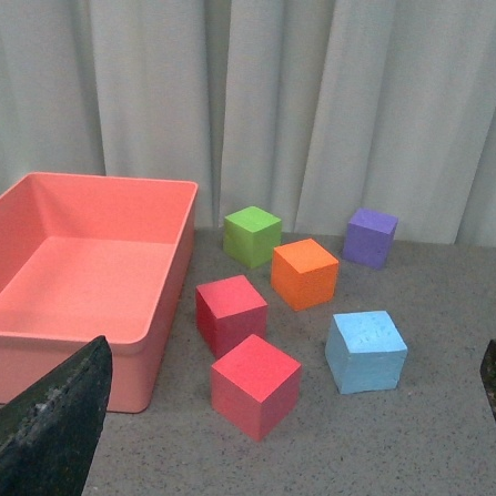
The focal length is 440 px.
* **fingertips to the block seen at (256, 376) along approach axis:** 0.213 m
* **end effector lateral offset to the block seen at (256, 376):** left 0.006 m
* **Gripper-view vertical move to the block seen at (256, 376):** down
